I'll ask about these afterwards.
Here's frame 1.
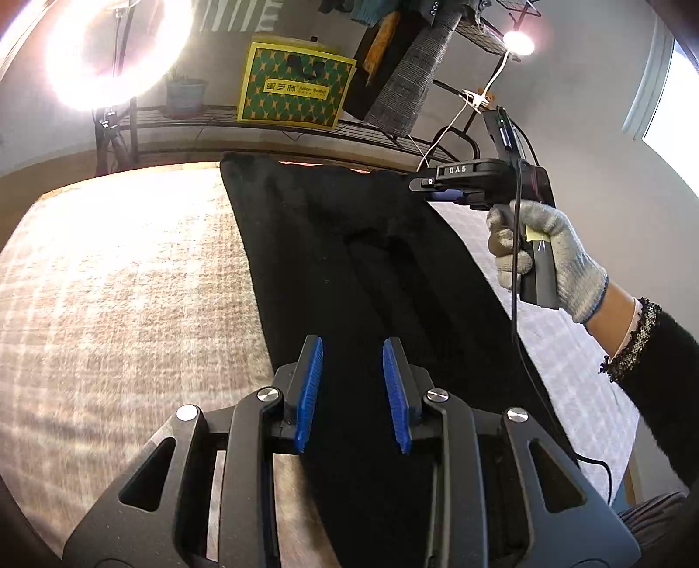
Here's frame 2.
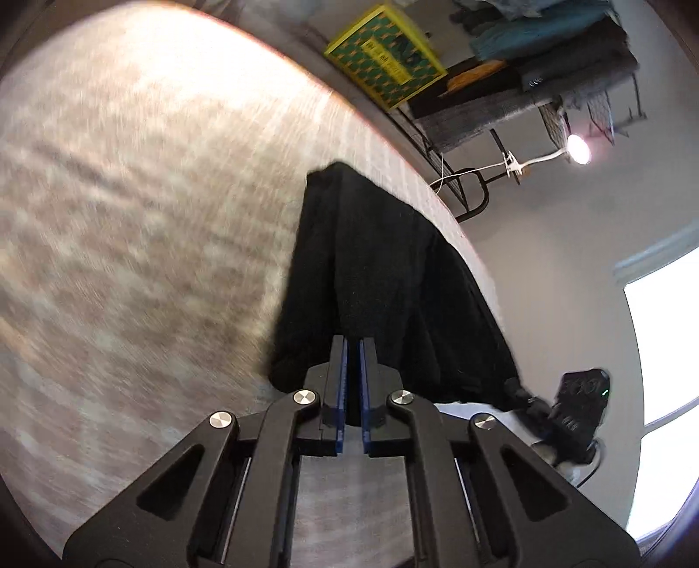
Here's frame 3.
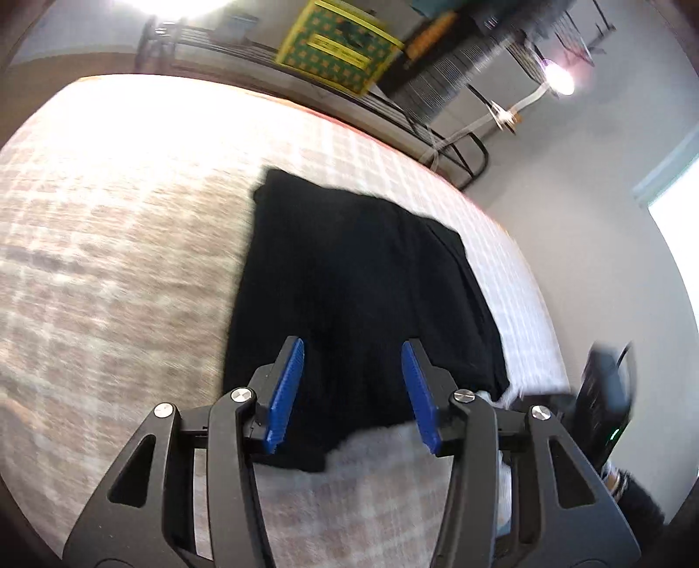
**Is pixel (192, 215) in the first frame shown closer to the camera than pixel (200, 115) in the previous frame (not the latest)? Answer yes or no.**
no

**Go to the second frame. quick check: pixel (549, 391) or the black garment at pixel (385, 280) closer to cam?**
black garment at pixel (385, 280)

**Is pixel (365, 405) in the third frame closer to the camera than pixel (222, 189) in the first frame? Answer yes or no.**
yes

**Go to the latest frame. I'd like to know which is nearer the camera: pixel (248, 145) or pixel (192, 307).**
pixel (192, 307)

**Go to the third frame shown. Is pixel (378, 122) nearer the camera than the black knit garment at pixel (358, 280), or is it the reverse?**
black knit garment at pixel (358, 280)

